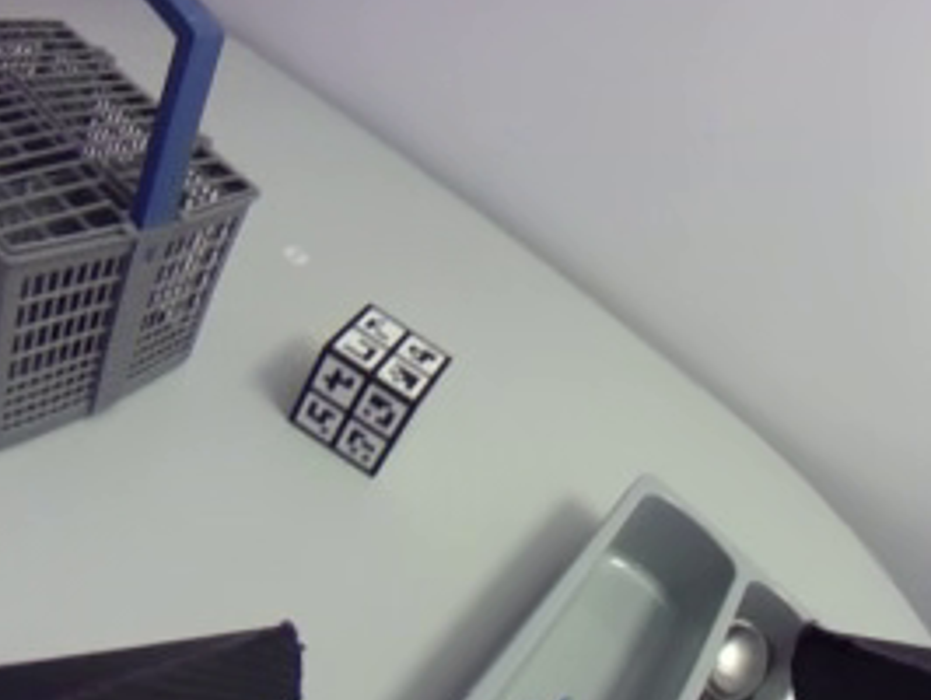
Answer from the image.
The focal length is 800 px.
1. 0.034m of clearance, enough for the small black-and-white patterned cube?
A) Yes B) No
B
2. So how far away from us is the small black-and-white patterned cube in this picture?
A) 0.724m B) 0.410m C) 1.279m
B
